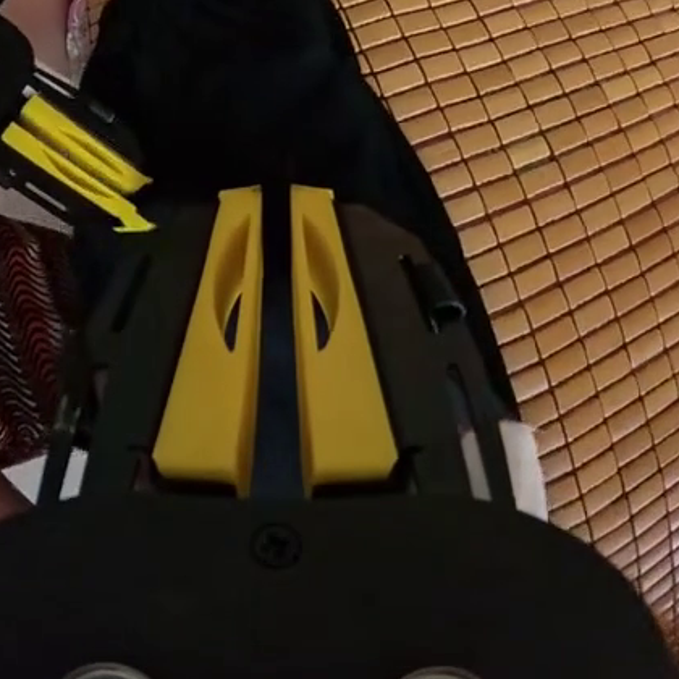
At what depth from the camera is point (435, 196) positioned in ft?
1.17

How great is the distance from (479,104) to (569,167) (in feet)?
0.34

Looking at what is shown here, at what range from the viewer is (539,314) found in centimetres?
37.7

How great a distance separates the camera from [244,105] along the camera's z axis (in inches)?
13.33

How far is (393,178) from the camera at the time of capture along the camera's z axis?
0.35 meters

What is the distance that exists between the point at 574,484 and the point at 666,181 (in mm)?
292

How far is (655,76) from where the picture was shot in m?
0.36

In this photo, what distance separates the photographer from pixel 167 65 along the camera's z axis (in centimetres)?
33.0

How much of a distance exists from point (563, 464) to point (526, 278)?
0.17 m

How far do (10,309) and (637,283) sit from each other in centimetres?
70.8

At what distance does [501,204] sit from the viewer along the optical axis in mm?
368

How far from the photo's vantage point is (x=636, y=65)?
1.175 ft

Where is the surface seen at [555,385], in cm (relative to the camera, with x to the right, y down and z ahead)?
(18.4, 4.8, 38.0)

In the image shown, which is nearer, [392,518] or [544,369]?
[392,518]

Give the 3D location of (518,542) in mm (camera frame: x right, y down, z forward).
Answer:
(23, 28, 57)

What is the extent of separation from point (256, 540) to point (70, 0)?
608 mm

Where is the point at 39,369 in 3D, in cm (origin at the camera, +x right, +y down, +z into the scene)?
(-37.5, 6.1, 51.0)

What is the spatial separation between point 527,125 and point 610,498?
0.35m

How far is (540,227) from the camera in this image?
37.2 centimetres

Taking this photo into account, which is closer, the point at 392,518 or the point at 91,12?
the point at 392,518

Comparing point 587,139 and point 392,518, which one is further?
point 587,139
